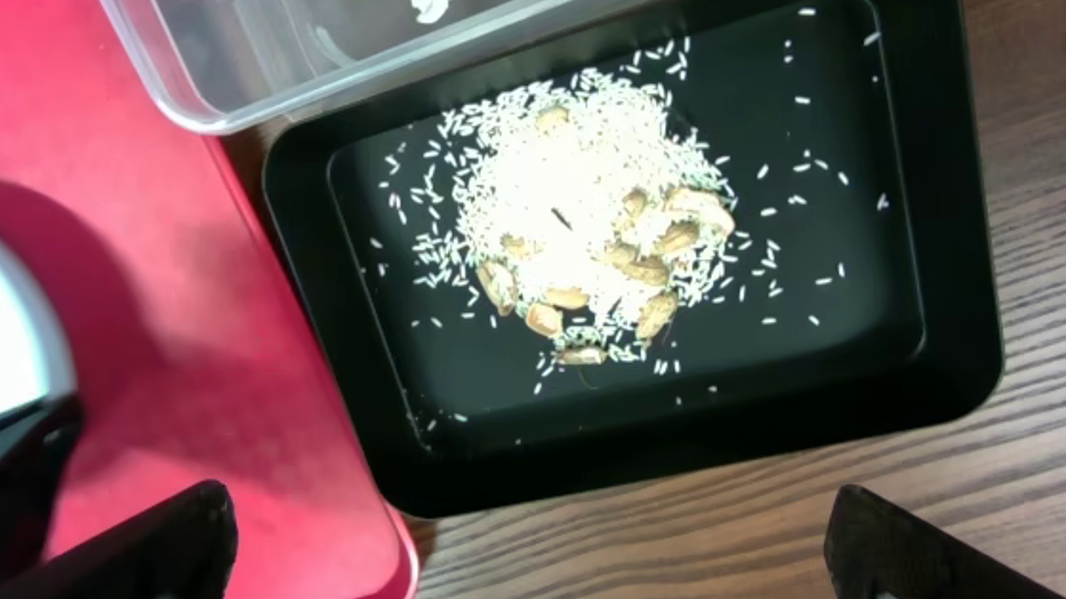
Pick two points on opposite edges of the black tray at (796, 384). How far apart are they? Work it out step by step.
Physical span ~ 27.1 cm
Edges: (302, 296), (978, 167)
Apparent span = sqrt((978 - 302)**2 + (296 - 167)**2) = 688 px
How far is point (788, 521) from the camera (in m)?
0.305
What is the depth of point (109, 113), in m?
0.296
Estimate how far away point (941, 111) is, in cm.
23.0
